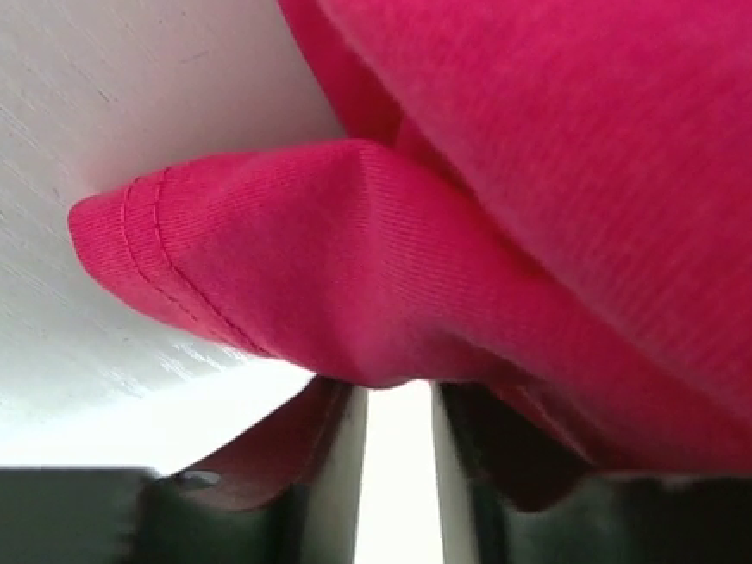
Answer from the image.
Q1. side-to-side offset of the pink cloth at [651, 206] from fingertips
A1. Right: 28 millimeters.

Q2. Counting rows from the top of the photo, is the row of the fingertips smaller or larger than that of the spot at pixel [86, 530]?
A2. Smaller.

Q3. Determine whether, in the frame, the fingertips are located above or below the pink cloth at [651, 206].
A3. Below.

